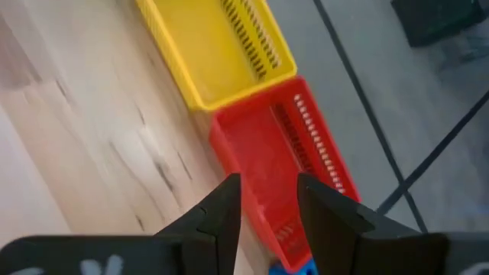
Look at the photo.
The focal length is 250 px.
The distance from the fingertips to the yellow bin near <207, 53> is 0.201 m.
The approach depth from the fingertips to the red bin near <286, 163> is about 0.169 m.
Laterally, the red bin near <286, 163> lies away from the gripper tips by 0.038 m right.
